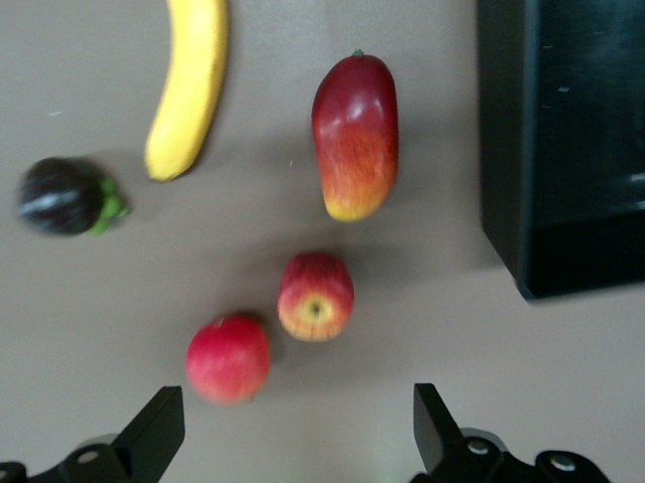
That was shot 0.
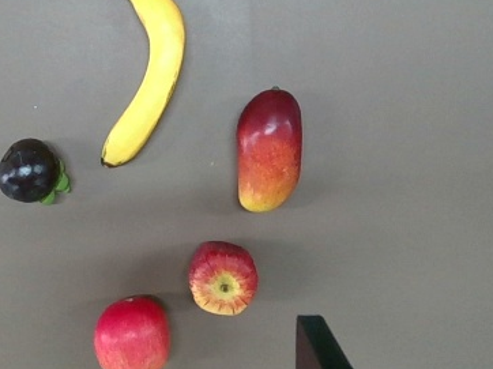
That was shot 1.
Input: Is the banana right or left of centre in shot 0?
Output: Left.
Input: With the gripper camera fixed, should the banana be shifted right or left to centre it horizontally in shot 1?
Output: Right.
